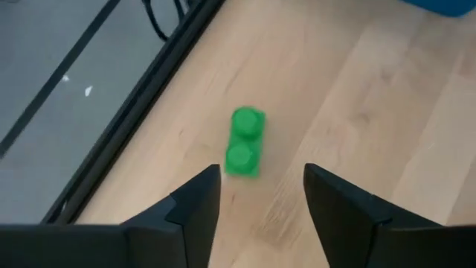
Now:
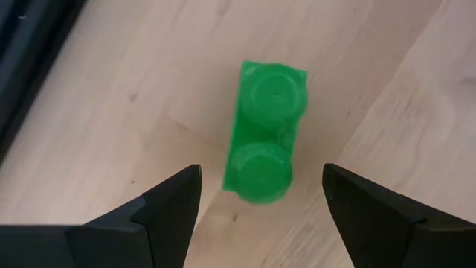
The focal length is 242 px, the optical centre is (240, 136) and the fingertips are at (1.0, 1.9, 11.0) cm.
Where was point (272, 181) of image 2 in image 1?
[247, 162]
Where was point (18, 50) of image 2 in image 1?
[134, 112]
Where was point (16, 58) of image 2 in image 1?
[133, 115]
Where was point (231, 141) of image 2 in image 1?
[227, 147]
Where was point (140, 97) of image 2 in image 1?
[183, 132]
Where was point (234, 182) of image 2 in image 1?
[229, 166]
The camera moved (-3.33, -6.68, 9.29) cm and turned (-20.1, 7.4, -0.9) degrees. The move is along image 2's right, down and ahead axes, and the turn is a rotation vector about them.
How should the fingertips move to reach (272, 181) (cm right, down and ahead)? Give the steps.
Same point in image 1: (247, 162)
Lens distortion: small
With the camera's turn undone = (247, 162) rotated by (20.1, -7.4, 0.9) degrees = (215, 75)
Parallax in y = 75 − 181 = -106 px
Pixels from centre = 75 − 136 = -61 px
Depth = (focal length × move down − pixels from centre × move ahead) ÷ parallax = (242 × (-6.68) − (-61) × 9.29) ÷ (-106) = (-1616.56 − (-566.69)) ÷ (-106) = -1049.87 ÷ (-106) = 9.9 cm
Right of the camera = (x − centre x) × depth ÷ focal length = (272 − 240) × 9.9 ÷ 242 = 1.3 cm
Down from the camera = (y − centre y) × depth ÷ focal length = (181 − 136) × 9.9 ÷ 242 = 1.8 cm
Offset = (right, down, depth) − fingertips = (1.3, 1.8, 9.9) − (1.0, 1.9, 11.0) = (0.3, -0.1, -1.1) cm
Is that point where the fingertips would close? yes
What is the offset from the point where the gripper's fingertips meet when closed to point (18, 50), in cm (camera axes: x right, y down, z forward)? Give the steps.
Same point in image 1: (134, 112)
Lens distortion: small
With the camera's turn undone = (134, 112) rotated by (20.1, -7.4, 0.9) degrees = (80, 11)
Parallax in x = 80 − 18 = 62 px
Pixels from centre = 80 − 240 = -160 px
Depth = (focal length × move right − pixels from centre × move ahead) ÷ parallax = (242 × (-3.33) − (-160) × 9.29) ÷ 62 = (-805.86 − (-1486.4)) ÷ 62 = 680.54 ÷ 62 = 11.0 cm
Right of the camera = (x − centre x) × depth ÷ focal length = (18 − 240) × 11.0 ÷ 242 = -10.1 cm
Down from the camera = (y − centre y) × depth ÷ focal length = (50 − 136) × 11.0 ÷ 242 = -3.9 cm
Offset = (right, down, depth) − fingertips = (-10.1, -3.9, 11.0) − (1.0, 1.9, 11.0) = (-11.1, -5.8, 0.0) cm
Is that point where the fingertips would close? no
